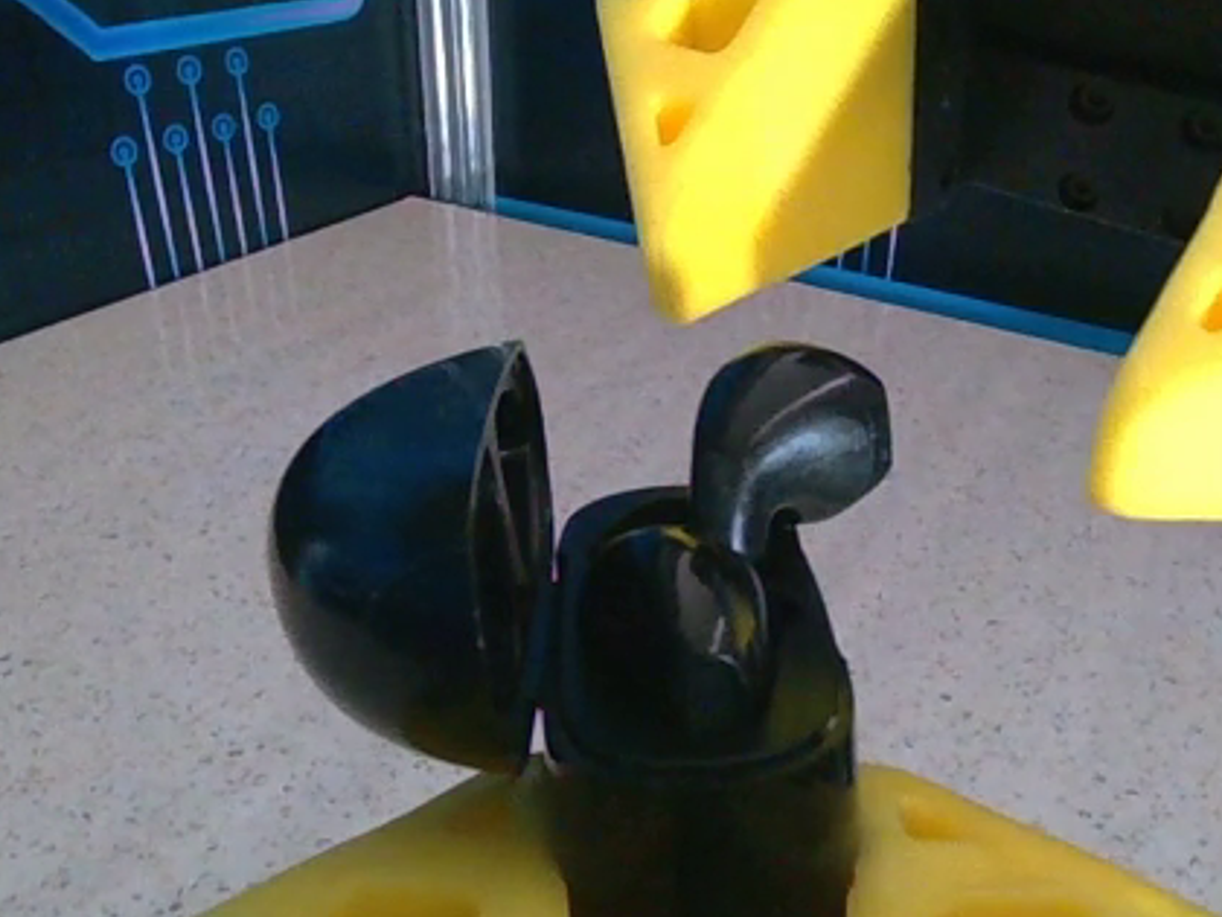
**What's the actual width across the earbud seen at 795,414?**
1.8 centimeters

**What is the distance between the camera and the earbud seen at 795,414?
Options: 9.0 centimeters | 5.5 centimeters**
9.0 centimeters

